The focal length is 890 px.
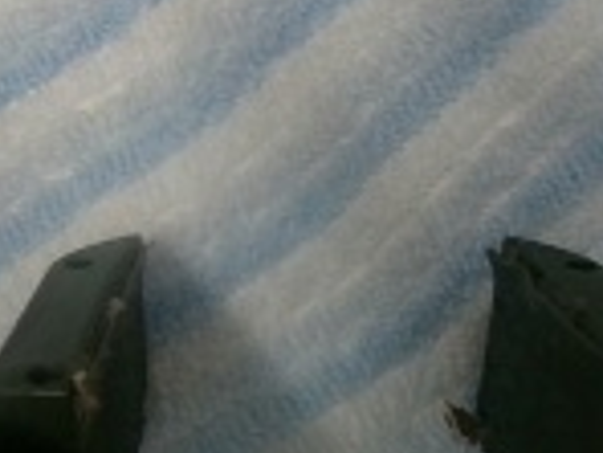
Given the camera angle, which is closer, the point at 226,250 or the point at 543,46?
the point at 226,250

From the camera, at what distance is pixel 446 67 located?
0.125 m

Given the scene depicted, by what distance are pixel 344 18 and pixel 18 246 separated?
2.21 inches

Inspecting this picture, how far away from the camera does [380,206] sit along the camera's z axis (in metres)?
0.102

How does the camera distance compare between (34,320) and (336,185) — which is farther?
(336,185)

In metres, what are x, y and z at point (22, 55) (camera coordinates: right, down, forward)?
(-0.041, -0.025, 0.127)

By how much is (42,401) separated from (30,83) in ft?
0.221

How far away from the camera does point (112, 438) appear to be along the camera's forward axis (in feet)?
0.251

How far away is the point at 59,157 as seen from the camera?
106 mm

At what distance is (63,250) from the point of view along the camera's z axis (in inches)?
3.95

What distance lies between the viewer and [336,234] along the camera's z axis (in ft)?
0.332

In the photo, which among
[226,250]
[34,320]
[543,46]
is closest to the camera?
[34,320]

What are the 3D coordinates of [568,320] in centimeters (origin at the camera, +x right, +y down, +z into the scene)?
(2.4, 0.8, 8.1)

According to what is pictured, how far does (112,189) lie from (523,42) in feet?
0.200

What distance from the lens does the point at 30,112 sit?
0.111m

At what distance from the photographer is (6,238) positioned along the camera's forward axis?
0.327ft

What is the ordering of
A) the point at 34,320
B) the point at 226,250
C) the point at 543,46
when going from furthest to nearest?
the point at 543,46, the point at 226,250, the point at 34,320

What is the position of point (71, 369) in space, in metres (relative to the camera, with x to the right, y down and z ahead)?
(-0.019, 0.012, 0.070)

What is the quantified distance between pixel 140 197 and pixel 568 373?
0.052 metres

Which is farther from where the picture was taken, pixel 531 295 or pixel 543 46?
pixel 543 46

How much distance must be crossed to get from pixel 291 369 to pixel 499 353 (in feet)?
0.072

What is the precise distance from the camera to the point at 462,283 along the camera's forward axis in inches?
3.95
